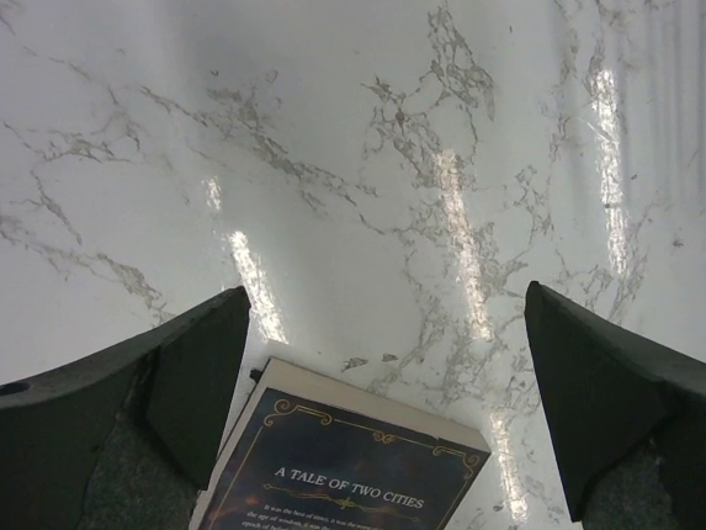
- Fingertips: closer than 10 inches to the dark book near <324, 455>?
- Yep
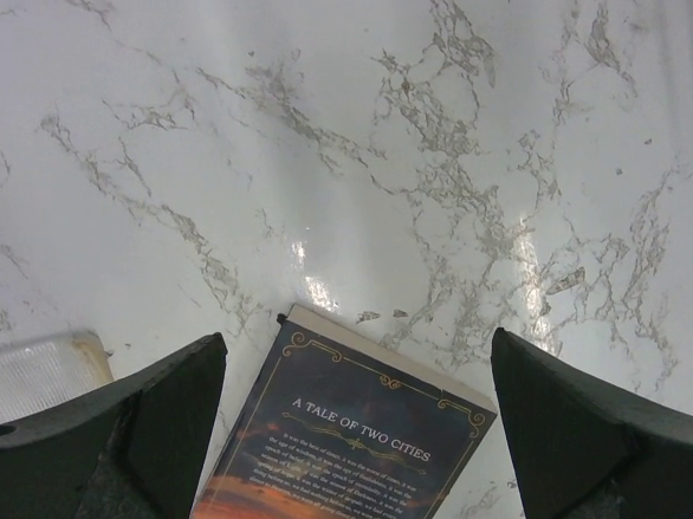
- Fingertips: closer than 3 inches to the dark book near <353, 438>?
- Nope
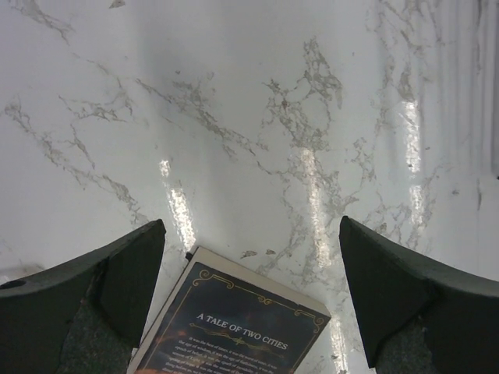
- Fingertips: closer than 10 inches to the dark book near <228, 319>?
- Yep
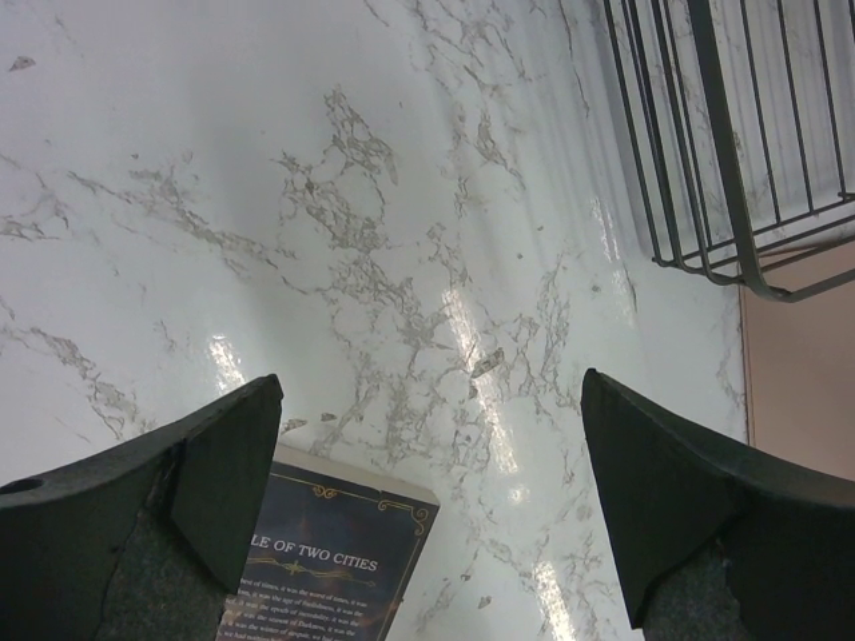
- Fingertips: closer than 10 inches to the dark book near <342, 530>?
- Yep
